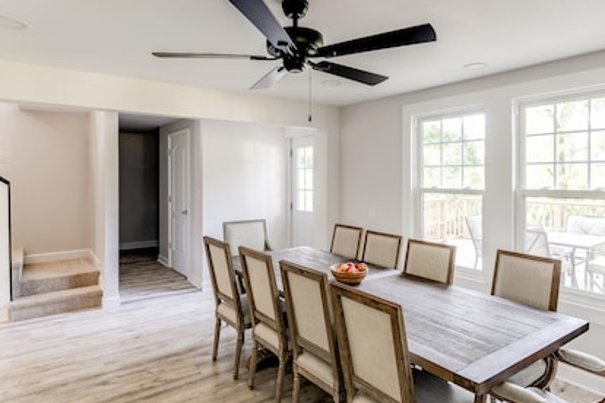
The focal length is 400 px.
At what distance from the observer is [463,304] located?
7.73 feet

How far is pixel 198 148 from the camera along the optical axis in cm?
519

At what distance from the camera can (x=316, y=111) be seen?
4.83 metres

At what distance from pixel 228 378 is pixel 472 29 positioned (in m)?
2.88

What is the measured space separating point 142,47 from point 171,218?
3.91 metres

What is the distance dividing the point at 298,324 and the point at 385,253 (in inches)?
53.9

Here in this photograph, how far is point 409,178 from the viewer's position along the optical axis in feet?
13.8

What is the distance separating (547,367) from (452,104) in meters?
2.40

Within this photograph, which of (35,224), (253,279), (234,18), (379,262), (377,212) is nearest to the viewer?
(234,18)

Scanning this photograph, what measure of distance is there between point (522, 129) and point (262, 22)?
2.60 m

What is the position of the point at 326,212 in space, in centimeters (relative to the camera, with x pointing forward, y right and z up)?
(507, 31, -13)

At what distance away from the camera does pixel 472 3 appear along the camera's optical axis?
6.61ft

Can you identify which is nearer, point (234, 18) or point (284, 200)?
point (234, 18)

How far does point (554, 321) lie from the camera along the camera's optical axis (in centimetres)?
207

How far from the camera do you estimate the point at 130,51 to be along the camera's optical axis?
2.83 meters

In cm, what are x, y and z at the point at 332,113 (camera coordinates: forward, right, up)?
(498, 38, 112)

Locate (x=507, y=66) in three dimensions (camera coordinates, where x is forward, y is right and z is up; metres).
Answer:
(3.15, 1.66, 1.09)

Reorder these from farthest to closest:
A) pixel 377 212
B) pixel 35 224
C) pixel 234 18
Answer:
pixel 35 224
pixel 377 212
pixel 234 18

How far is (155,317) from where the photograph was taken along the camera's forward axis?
13.9 feet

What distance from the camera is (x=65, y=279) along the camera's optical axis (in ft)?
15.2

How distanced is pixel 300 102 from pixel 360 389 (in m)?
3.45

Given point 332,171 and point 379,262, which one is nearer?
point 379,262
